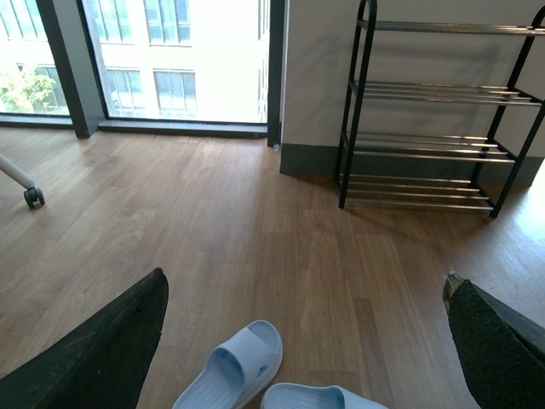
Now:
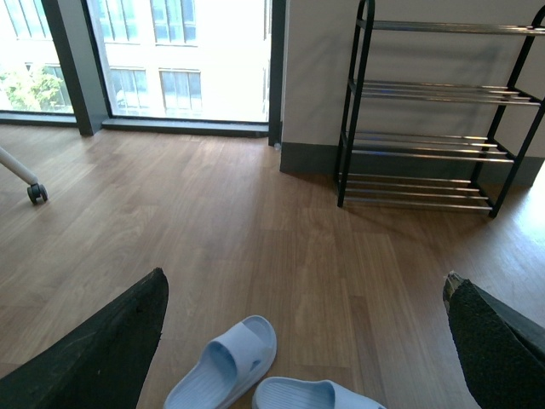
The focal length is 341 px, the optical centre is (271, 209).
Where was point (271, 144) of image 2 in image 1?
[270, 145]
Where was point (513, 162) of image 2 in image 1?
[514, 162]
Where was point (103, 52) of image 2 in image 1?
[99, 53]
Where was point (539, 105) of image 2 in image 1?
[540, 105]
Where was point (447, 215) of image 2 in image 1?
[448, 215]
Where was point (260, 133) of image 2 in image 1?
[258, 134]
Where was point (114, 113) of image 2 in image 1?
[111, 115]
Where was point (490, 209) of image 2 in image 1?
[491, 209]
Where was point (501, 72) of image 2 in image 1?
[501, 72]
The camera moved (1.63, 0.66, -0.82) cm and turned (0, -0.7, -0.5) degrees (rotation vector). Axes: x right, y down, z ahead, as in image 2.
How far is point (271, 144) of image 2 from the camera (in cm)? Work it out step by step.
In image 1: (270, 145)
Lens distortion: small
Corrected for the turn = (270, 145) rotated by (0, 0.7, 0.5) degrees = (275, 145)
Disparity in x = 275 − 271 = 4 px, too small to triangulate
Depth ≈ 151.0 cm
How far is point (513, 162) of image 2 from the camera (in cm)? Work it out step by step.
In image 1: (514, 162)
Lens distortion: small
Corrected for the turn = (514, 162) rotated by (0, 0.7, 0.5) degrees = (521, 164)
Disparity in x = 521 − 513 = 8 px, too small to triangulate
Depth ≈ 99.9 cm
